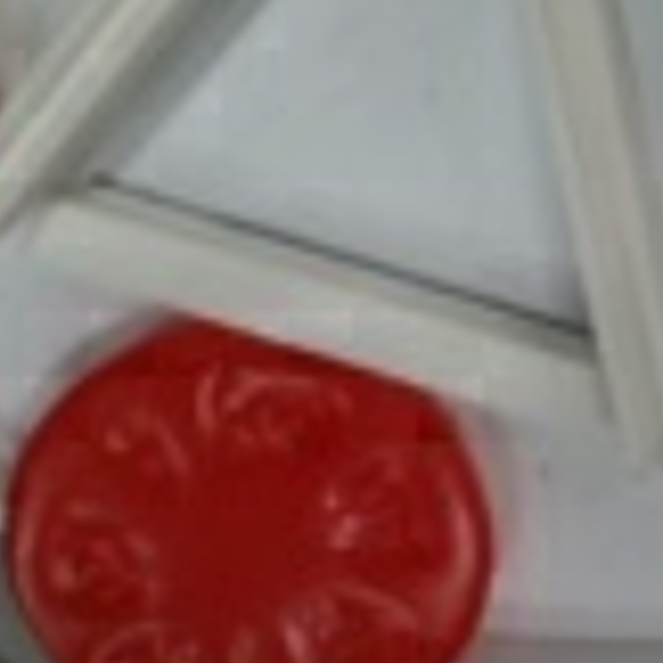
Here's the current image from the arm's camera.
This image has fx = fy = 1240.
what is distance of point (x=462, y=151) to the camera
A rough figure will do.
~15 cm
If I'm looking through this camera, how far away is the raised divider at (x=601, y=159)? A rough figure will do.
~13 cm
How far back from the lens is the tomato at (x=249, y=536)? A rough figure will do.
~17 cm
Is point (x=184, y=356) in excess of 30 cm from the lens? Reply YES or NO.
NO
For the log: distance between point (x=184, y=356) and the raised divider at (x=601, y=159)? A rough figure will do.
~6 cm
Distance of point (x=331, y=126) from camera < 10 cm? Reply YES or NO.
NO
